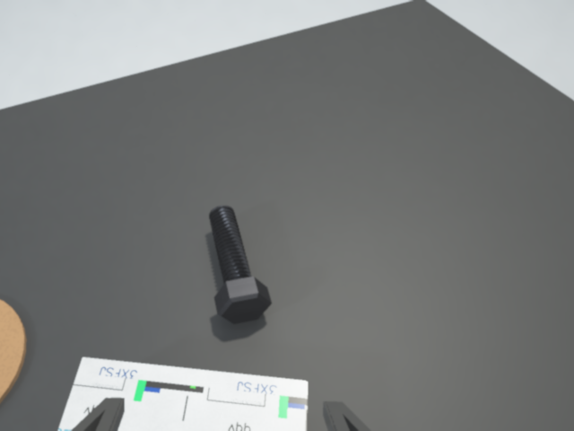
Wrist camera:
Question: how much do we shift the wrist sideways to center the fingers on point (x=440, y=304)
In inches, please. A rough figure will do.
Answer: Maybe 6 inches to the right.

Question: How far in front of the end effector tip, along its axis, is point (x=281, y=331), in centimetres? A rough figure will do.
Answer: Roughly 18 centimetres ahead of the tips.

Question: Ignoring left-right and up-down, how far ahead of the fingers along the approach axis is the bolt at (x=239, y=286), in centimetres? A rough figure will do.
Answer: Roughly 17 centimetres ahead of the tips.

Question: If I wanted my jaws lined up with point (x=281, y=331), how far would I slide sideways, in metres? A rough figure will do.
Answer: I'd say 0.04 metres to the right.

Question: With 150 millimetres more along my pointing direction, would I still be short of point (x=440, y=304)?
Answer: Yes

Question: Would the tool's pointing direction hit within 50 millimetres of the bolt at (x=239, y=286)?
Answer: Yes

